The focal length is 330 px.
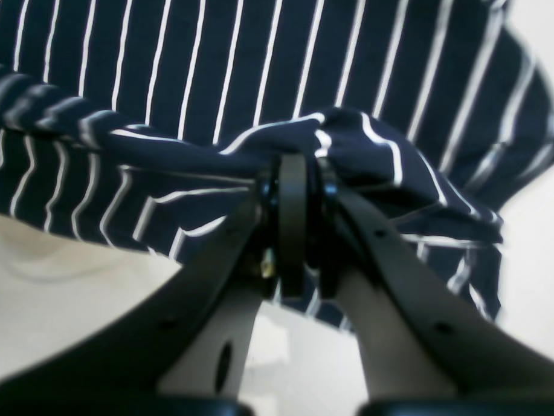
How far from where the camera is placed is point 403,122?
18.4 cm

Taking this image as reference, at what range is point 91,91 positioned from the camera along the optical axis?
24.9cm

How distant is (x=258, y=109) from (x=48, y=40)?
0.17m

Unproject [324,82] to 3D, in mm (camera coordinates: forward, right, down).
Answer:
(201, 30, -77)

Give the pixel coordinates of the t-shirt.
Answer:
[220, 79]

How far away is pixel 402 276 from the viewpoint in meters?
0.07

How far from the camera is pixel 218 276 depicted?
0.230ft

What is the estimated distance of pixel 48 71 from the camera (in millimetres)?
258

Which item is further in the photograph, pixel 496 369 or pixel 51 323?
pixel 51 323

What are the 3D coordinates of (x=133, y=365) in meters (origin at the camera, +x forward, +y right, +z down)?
(0.051, -0.021, 0.023)

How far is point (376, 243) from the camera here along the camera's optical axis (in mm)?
76

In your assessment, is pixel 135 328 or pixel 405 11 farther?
pixel 405 11

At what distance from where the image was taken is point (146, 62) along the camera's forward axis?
0.24 meters

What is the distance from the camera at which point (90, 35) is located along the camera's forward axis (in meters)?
0.25

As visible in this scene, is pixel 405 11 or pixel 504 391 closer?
pixel 504 391

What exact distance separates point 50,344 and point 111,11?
0.26 metres

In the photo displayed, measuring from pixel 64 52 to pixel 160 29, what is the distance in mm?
79

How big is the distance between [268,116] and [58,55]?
0.17 m
